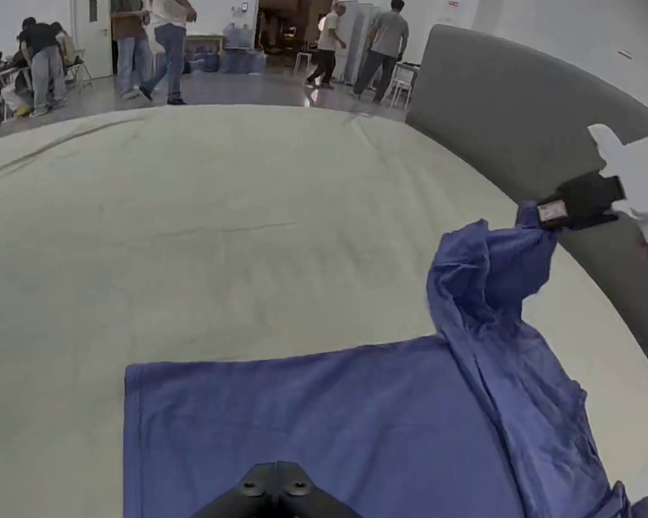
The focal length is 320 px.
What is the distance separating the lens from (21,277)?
1.013 ft

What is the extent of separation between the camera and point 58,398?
8.42 inches

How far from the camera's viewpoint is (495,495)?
241 mm

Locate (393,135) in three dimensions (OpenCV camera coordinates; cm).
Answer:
(26.5, -46.4, 114.3)

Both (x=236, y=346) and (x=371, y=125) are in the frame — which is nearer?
(x=236, y=346)

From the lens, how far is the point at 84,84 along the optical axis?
4.155 meters

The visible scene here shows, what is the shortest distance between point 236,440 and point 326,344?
148 millimetres

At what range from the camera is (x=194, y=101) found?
3.272 metres

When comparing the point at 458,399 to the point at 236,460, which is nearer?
the point at 236,460

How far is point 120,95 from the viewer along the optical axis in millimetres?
3414

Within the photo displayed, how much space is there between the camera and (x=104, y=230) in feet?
1.365

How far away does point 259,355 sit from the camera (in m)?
0.316

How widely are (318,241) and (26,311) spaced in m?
0.427

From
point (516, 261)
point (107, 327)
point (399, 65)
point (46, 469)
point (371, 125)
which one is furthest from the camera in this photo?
point (399, 65)

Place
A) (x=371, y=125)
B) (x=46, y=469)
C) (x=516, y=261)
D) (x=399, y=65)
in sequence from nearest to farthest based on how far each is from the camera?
(x=46, y=469) → (x=516, y=261) → (x=371, y=125) → (x=399, y=65)

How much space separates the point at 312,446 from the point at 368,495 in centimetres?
7.0

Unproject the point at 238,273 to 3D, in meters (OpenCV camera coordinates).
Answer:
(-0.110, 0.018, 0.403)

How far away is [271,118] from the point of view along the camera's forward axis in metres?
1.002

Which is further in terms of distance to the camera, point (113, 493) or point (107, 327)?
point (107, 327)

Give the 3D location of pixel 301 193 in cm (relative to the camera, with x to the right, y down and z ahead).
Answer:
(-4.0, -12.7, 60.9)

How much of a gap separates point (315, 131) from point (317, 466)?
92.2cm

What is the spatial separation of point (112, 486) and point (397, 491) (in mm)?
256

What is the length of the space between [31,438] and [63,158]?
0.721m
